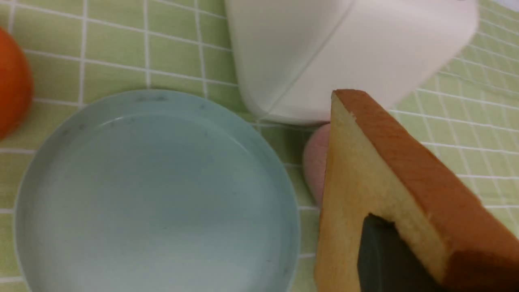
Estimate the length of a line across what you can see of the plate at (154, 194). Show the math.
Actual size ≈ 20.1 cm
Edges: (18, 191), (294, 191)
Size in the image = 294 − 18 = 276 px
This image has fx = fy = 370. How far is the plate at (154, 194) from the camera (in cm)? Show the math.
Depth = focal length × actual size / size in the image = 370 × 20.1 / 276 = 26.9 cm
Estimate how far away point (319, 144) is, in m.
0.299
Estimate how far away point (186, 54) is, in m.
0.357
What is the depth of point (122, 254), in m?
0.242
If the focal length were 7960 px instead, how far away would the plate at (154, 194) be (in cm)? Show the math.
Depth = focal length × actual size / size in the image = 7960 × 20.1 / 276 = 579.7 cm
